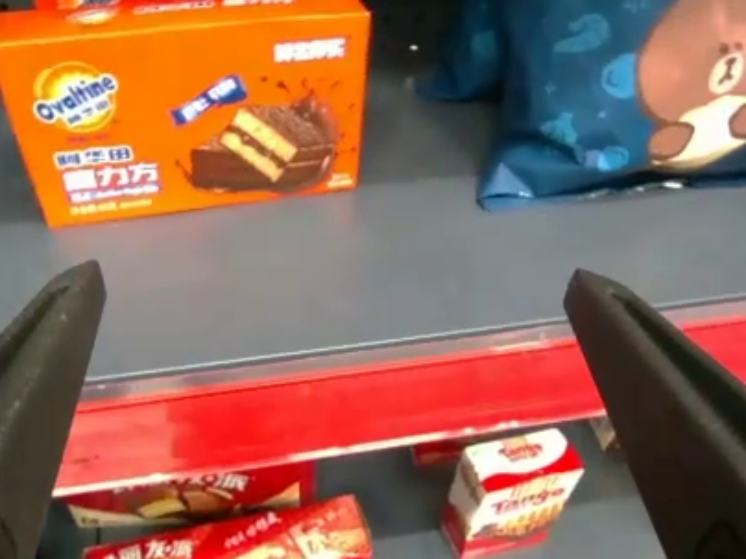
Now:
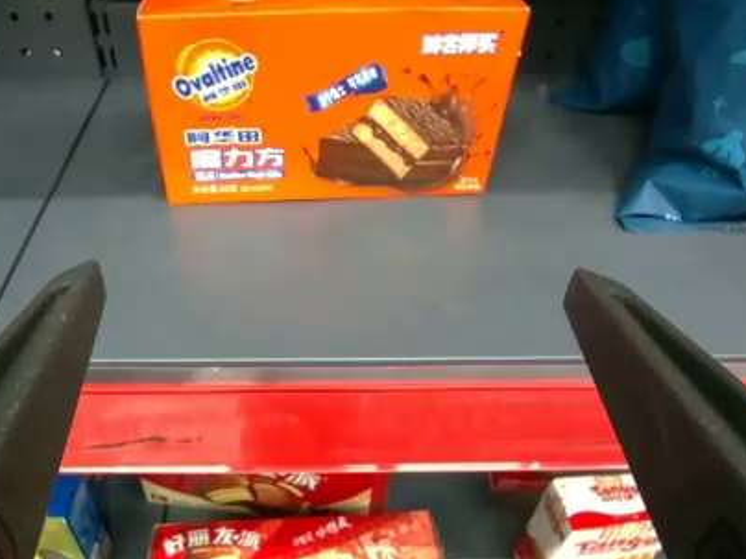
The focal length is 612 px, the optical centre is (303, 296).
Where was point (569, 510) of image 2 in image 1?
[481, 474]
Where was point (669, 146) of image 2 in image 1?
[515, 130]
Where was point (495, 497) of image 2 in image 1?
[419, 470]
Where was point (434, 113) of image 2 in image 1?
[297, 117]
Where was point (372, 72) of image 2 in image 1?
[230, 83]
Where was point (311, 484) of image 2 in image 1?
[239, 485]
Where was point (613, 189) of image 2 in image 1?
[475, 172]
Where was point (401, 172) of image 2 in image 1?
[274, 175]
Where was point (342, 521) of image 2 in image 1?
[271, 516]
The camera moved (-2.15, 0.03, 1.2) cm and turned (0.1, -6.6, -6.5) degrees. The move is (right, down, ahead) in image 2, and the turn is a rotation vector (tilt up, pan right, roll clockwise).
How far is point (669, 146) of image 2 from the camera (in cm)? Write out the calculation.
Same point in image 1: (515, 130)
Lens distortion: small
Without the rotation = (515, 130) rotated by (-0.1, 6.6, 6.5) degrees = (616, 153)
Disparity in x = 616 - 669 = -53 px
Pixels from centre = 616 - 303 = 313 px
Depth = (focal length × move right - pixels from centre × move ahead) / disparity = (612 × (-2.15) - 313 × 1.2) / (-53) = (-1315.8 - 375.6) / (-53) = -1691.4 / (-53) = 31.9 cm
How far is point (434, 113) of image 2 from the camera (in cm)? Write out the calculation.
Same point in image 1: (297, 117)
Lens distortion: small
Without the rotation = (297, 117) rotated by (-0.1, 6.6, 6.5) degrees = (388, 121)
Disparity in x = 388 - 434 = -46 px
Pixels from centre = 388 - 303 = 85 px
Depth = (focal length × move right - pixels from centre × move ahead) / disparity = (612 × (-2.15) - 85 × 1.2) / (-46) = (-1315.8 - 102) / (-46) = -1417.8 / (-46) = 30.8 cm
